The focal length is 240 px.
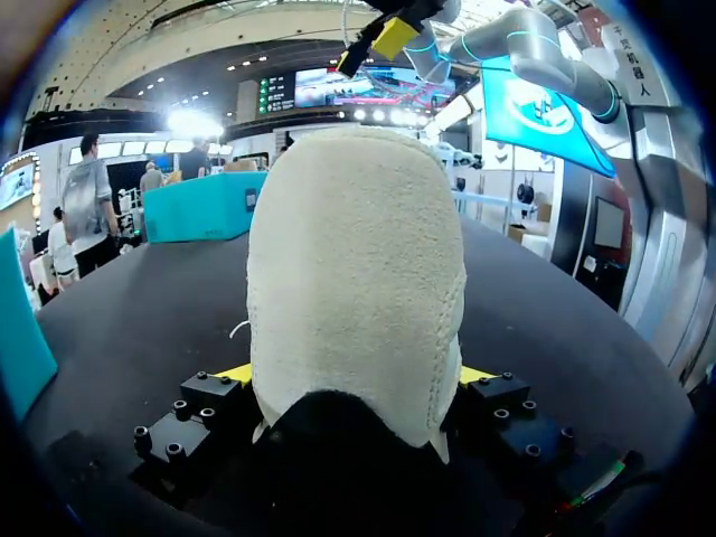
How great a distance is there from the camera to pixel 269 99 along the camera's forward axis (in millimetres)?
4449

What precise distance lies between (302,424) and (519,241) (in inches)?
85.23

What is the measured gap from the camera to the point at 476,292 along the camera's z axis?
0.793 feet

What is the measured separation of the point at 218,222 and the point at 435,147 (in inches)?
112.78

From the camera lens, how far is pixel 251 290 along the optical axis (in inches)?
2.68

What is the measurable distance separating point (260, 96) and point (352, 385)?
6.74 m

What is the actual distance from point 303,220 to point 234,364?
0.13 metres

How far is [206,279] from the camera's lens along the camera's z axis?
26.3cm

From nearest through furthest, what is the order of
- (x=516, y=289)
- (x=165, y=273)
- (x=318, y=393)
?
(x=318, y=393), (x=516, y=289), (x=165, y=273)

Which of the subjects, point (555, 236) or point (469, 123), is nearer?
point (555, 236)

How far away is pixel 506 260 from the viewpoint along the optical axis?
35.1 cm

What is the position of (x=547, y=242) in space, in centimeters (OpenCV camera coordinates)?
(156.2, -26.1, 145.0)

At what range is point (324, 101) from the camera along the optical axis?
440.8 cm

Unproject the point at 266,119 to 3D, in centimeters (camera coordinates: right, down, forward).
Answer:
(-232.8, -405.3, 490.2)

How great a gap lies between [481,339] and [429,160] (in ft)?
0.52

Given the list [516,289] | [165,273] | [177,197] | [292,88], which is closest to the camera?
[516,289]

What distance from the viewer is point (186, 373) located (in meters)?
0.12

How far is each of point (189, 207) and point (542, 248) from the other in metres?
2.19

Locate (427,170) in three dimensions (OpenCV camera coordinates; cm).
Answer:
(1.9, -2.8, 5.8)

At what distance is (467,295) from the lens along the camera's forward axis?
9.27 inches

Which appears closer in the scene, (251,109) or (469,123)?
(469,123)

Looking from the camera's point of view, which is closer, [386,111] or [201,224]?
[201,224]

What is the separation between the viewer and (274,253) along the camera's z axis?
62 millimetres
